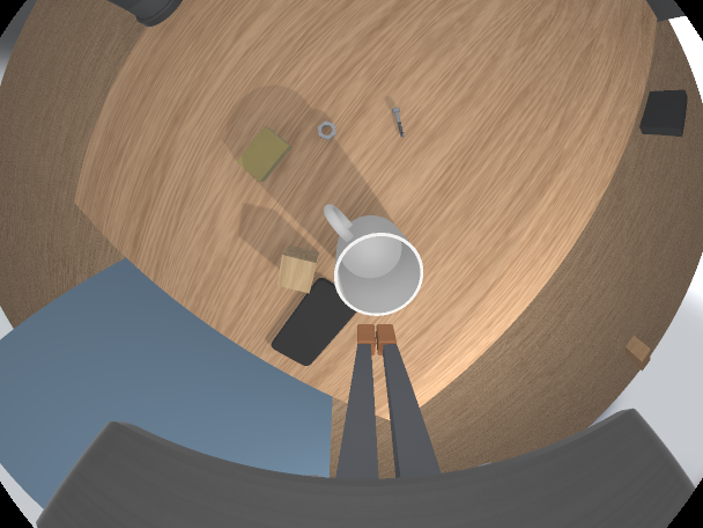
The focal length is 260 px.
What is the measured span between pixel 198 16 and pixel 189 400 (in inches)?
27.77

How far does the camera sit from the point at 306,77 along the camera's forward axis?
0.794 ft

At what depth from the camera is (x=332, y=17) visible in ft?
0.696

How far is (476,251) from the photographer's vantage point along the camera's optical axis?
32.2 centimetres

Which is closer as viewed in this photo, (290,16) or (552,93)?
(290,16)

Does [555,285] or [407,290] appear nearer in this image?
[407,290]

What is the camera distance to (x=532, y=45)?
0.696 feet

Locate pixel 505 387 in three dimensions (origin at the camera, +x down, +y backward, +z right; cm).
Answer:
(86.1, -143.3, 107.3)

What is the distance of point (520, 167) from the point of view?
0.922 ft

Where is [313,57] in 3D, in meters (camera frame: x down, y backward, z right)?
(-0.242, -0.233, -0.044)

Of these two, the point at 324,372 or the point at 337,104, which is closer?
the point at 337,104

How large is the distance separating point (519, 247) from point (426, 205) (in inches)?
6.43

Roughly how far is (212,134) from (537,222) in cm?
46.0

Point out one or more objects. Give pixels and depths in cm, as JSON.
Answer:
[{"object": "phone", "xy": [313, 323], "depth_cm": 34.5}, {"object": "mug", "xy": [374, 264], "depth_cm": 32.1}, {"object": "bolt", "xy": [398, 121], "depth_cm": 25.8}, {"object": "nut", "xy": [326, 124], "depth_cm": 25.5}, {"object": "block", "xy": [297, 269], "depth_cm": 28.4}]

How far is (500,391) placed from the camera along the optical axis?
4.742 feet

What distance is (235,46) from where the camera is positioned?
21.9 centimetres

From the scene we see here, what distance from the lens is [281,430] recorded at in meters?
0.539

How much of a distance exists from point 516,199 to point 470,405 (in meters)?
1.696
